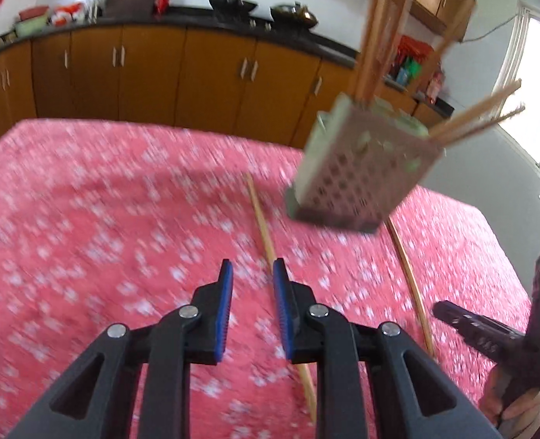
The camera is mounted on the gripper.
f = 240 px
Q1. Which is the closer of the two, the red floral tablecloth at pixel [80, 207] or the surface at [198, 102]?
A1. Pretty sure it's the red floral tablecloth at pixel [80, 207].

Q2. What's the z-distance of the surface at [329, 35] from the camera?
A2. Roughly 1.370 meters from the viewpoint.

Q3. What's the range from the camera to the perforated metal holder at pixel [359, 172]?
A3. About 0.213 meters.

Q4. Tell me how far into the scene the surface at [384, 176] sits, measured from the camera.
A4. Looks like 0.215 meters.

Q5. Tell which is farther away: the surface at [86, 202] or the surface at [366, 278].
A5. The surface at [366, 278] lies farther out.

